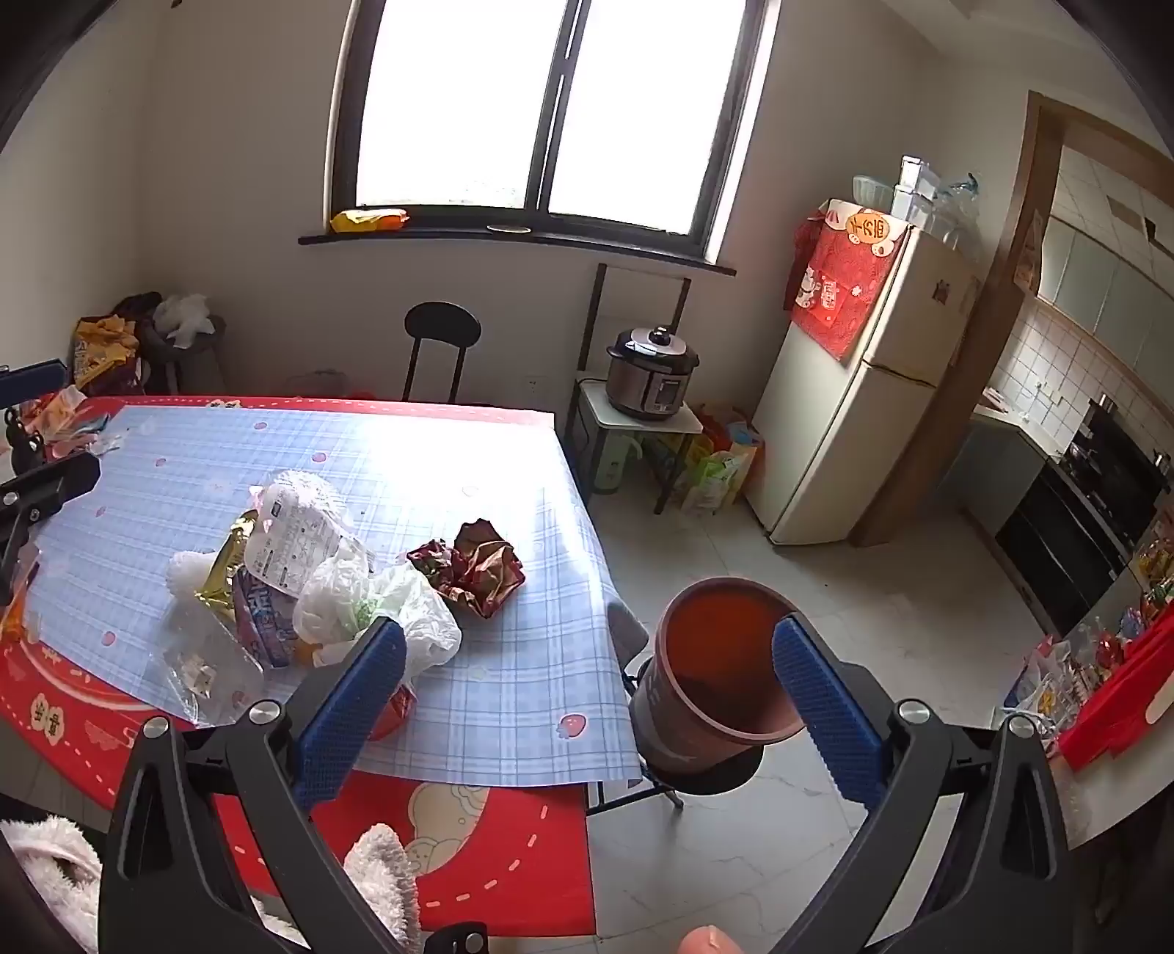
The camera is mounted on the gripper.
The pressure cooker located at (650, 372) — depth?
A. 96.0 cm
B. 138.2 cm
B
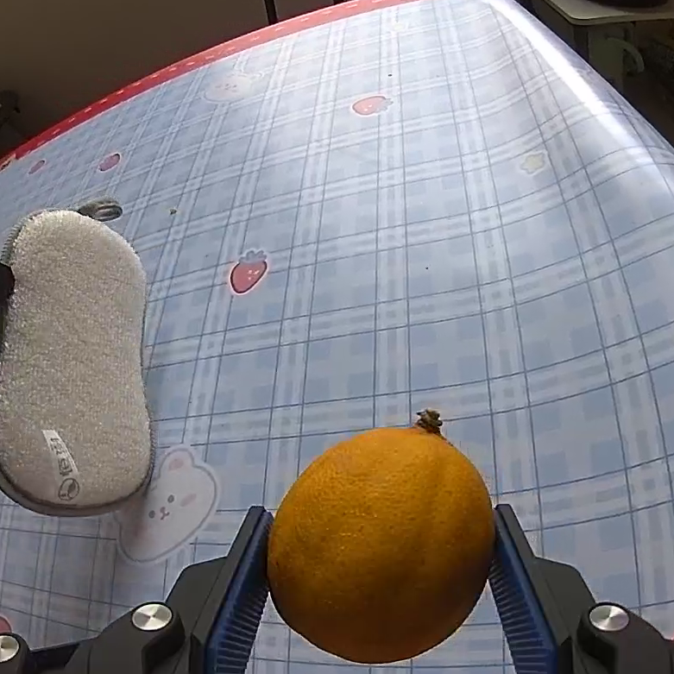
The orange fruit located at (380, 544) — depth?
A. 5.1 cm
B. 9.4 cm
B
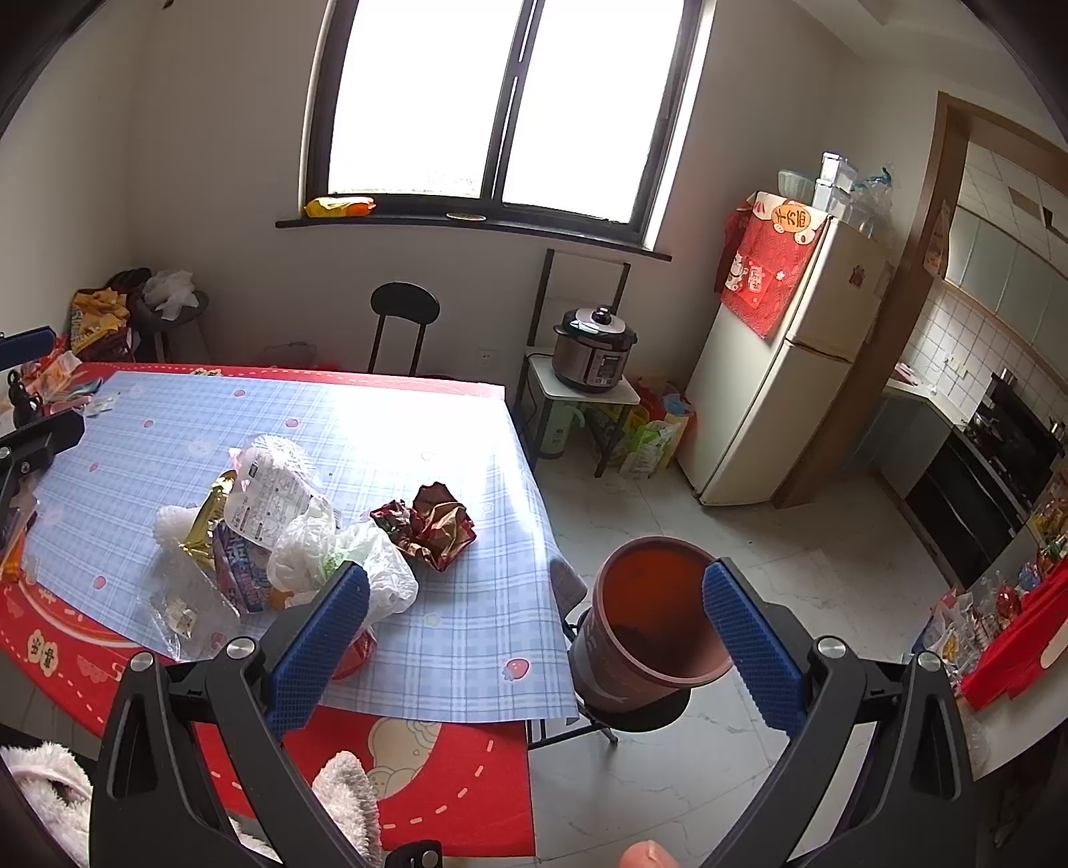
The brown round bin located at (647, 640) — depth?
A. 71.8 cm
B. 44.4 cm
A
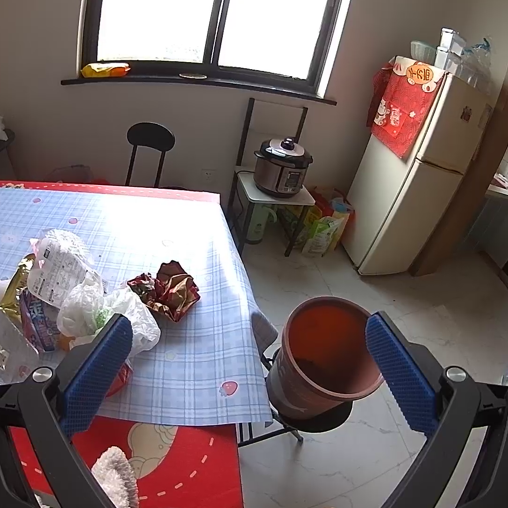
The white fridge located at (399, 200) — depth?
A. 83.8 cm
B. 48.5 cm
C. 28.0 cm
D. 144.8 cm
D
